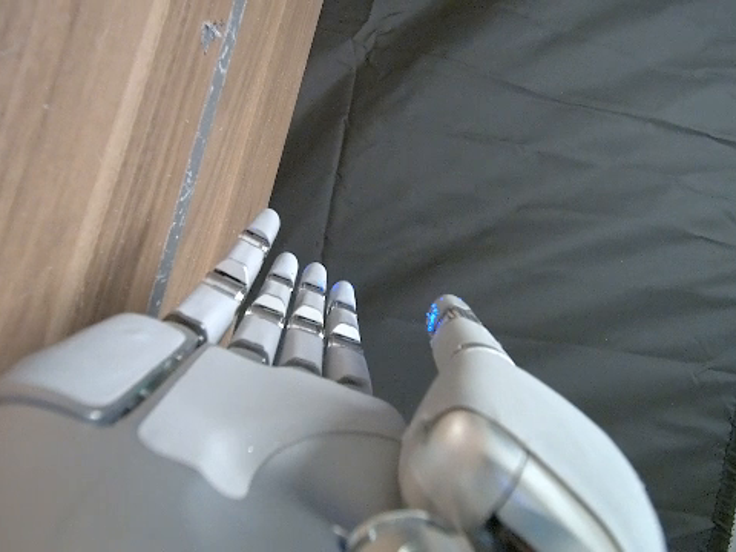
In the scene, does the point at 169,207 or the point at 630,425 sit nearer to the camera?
the point at 169,207

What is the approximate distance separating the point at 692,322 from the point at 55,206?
0.84 metres

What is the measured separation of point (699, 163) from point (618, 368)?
34.5 centimetres

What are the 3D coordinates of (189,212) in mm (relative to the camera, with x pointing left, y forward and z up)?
(129, 234, 42)

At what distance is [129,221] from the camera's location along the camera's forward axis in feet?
0.55

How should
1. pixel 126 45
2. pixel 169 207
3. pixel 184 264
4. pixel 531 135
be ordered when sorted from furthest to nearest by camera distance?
1. pixel 531 135
2. pixel 184 264
3. pixel 169 207
4. pixel 126 45

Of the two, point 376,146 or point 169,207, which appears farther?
point 376,146

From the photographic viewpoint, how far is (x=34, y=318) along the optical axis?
0.12m

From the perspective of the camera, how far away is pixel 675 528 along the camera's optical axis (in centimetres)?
61.0

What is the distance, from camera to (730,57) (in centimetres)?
64.9

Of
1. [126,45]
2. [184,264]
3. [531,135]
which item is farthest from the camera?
[531,135]

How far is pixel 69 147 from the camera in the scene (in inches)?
4.73

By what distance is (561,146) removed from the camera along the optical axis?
0.59 m

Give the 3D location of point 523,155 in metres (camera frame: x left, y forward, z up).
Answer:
(-0.246, 0.583, 0.178)

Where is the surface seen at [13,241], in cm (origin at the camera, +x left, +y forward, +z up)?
(12.2, 10.5, 1.1)

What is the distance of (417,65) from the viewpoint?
1.816 feet

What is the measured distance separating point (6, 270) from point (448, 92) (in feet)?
1.91

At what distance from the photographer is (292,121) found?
20.44 inches

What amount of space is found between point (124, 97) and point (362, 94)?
446 millimetres

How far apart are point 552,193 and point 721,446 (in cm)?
48.8

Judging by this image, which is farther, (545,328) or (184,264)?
(545,328)

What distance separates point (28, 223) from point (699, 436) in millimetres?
886

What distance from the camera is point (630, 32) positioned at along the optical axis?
61.7cm
